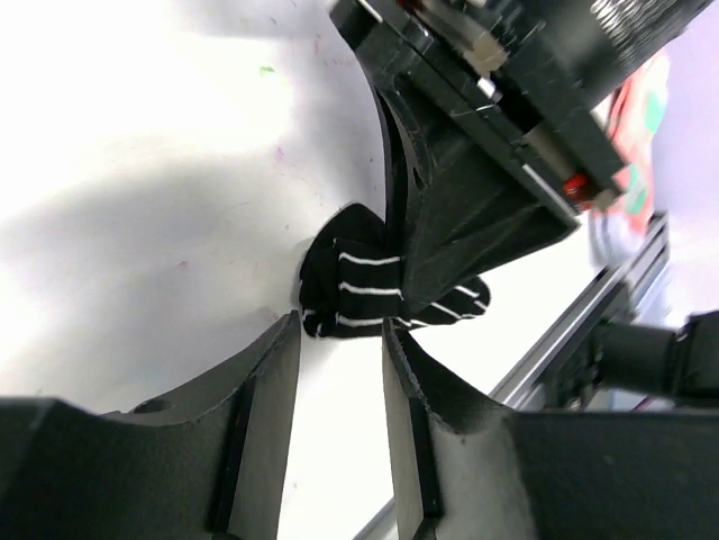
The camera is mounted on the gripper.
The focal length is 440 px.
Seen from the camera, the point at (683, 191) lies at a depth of 558 mm.
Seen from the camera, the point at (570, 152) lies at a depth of 138 mm.
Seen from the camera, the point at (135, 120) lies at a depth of 137 mm.
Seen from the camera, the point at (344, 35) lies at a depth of 134 mm.
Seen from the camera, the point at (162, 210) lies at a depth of 144 mm.
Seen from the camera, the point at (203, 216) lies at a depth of 154 mm.
